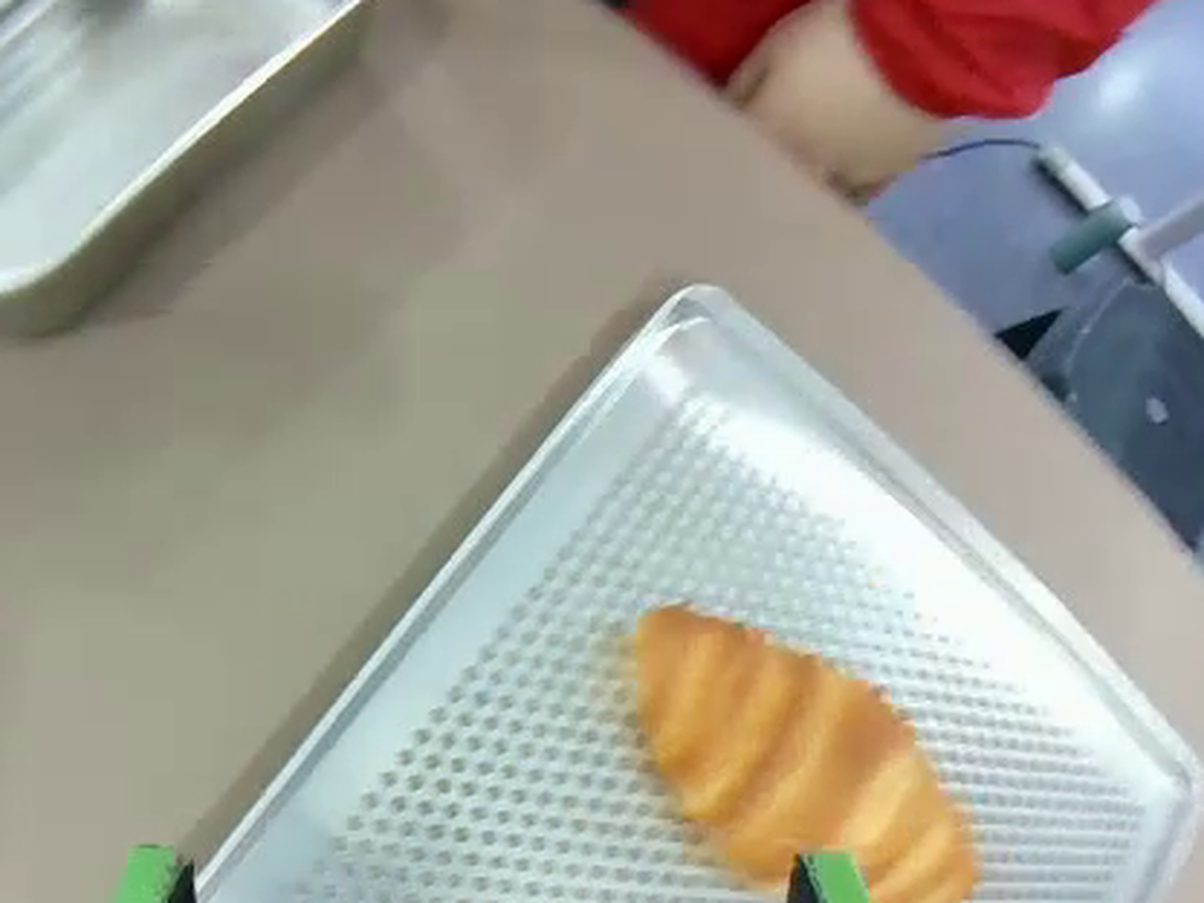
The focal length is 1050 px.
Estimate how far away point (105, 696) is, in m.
0.298
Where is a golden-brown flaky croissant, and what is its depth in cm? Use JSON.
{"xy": [803, 759], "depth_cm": 29.0}
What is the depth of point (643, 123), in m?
0.371
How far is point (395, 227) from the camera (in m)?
0.342
